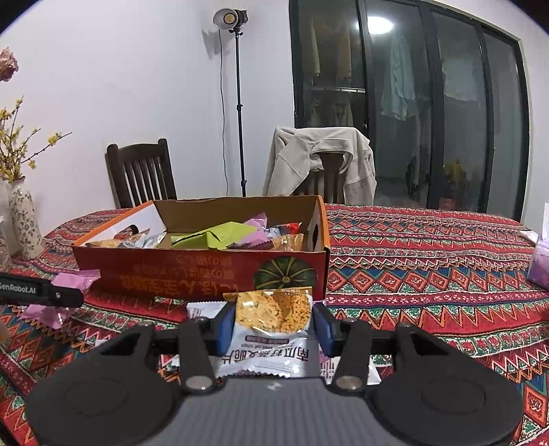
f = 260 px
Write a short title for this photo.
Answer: Gripper at a Patterned Table
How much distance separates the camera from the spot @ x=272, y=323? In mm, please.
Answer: 120 mm
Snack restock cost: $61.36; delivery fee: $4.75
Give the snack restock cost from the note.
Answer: The snack restock cost is $61.36.
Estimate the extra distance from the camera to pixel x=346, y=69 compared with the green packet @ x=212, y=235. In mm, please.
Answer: 1380 mm
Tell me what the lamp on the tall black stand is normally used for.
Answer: It is normally used to light up an area.
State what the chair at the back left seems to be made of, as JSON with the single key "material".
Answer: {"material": "wood"}
